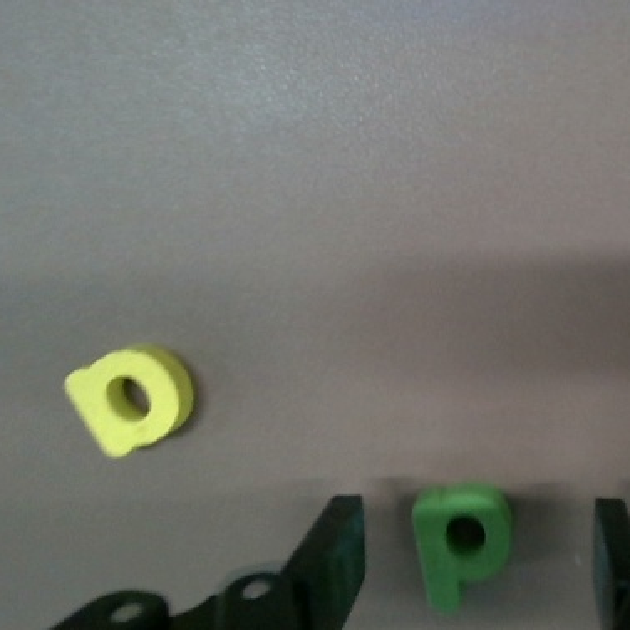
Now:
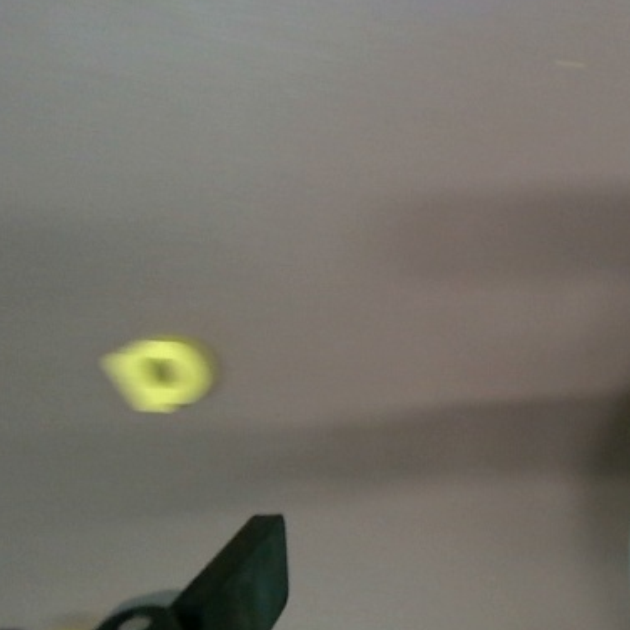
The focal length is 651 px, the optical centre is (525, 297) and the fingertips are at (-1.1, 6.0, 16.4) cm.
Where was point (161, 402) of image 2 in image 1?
[136, 440]
